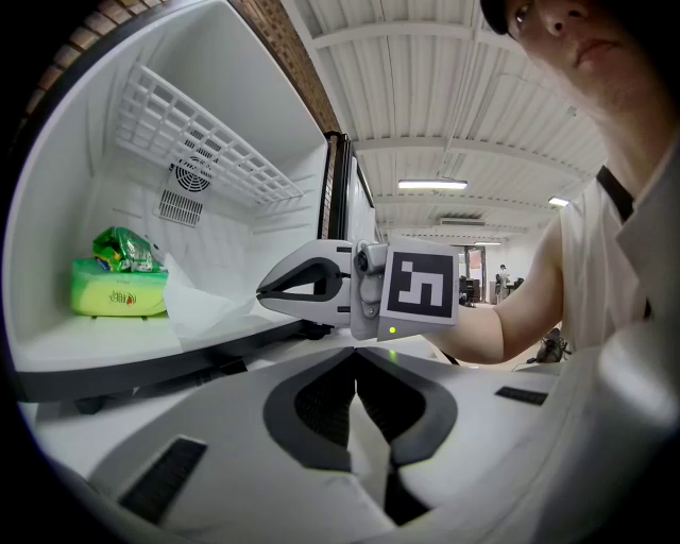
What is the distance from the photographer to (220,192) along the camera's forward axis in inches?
10.09

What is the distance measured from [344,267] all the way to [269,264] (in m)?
0.242

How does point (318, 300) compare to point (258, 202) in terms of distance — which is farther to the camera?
point (258, 202)

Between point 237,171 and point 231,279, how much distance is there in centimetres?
22.1

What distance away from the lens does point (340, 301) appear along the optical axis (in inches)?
6.08

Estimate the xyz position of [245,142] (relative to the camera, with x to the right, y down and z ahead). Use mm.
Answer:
(-155, -188, 168)

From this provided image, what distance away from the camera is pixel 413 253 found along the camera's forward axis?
0.412 feet

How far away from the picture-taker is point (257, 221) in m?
0.342

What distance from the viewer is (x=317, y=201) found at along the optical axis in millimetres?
314

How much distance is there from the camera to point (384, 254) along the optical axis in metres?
0.133

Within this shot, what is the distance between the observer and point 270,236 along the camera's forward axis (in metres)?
0.330

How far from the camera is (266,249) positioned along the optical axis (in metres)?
0.331

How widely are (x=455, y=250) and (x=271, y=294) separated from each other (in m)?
0.175

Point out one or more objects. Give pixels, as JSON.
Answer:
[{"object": "crumpled white sheet", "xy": [203, 308]}]

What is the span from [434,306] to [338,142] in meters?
0.430

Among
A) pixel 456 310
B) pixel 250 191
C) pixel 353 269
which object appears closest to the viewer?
pixel 456 310

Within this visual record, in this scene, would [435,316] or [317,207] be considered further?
[317,207]

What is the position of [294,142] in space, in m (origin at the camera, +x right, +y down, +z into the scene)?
(-0.138, -0.305, 0.304)
